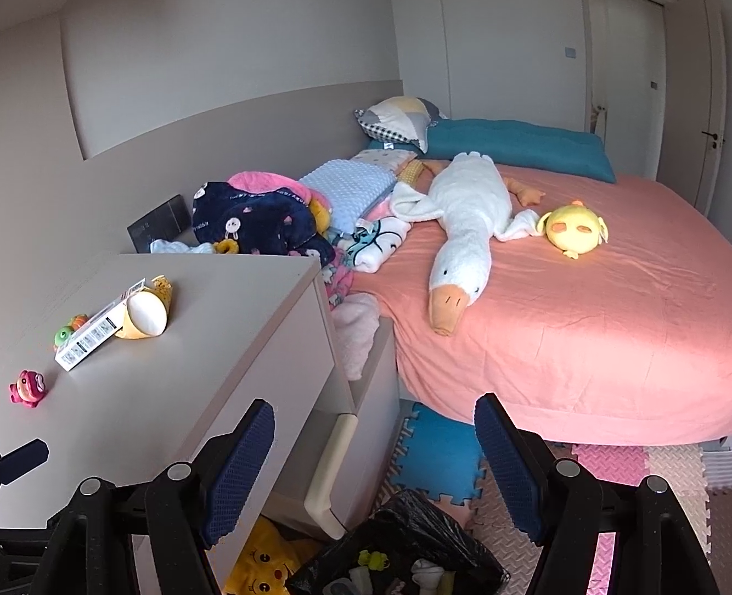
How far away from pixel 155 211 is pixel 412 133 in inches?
54.65

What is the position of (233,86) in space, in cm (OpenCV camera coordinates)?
(-39.2, -62.7, 79.8)

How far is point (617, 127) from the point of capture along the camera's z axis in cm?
270.3

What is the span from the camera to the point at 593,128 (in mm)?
2798

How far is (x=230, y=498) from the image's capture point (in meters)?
0.071

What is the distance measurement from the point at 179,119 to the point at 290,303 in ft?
2.147

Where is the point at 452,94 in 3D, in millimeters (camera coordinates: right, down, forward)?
(693, -1675, 2344)

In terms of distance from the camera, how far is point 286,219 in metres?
0.626

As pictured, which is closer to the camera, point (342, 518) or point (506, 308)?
point (342, 518)

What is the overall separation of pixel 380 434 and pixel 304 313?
529mm

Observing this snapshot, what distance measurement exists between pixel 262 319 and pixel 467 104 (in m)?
2.760

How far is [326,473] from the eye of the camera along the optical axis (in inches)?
19.40

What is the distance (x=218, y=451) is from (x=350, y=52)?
1957 millimetres

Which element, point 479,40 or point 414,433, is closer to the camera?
point 414,433

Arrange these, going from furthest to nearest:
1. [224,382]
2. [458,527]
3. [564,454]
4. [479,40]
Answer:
[479,40], [564,454], [458,527], [224,382]

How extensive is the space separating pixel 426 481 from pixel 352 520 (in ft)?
0.997

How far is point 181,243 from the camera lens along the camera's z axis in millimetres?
665

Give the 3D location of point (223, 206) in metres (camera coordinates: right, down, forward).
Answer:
(-0.311, -0.200, 0.670)

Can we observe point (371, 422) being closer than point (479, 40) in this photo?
Yes

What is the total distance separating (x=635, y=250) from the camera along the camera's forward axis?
85.3cm

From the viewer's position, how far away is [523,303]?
0.719 meters

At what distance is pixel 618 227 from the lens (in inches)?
38.67

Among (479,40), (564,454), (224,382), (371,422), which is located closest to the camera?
(224,382)
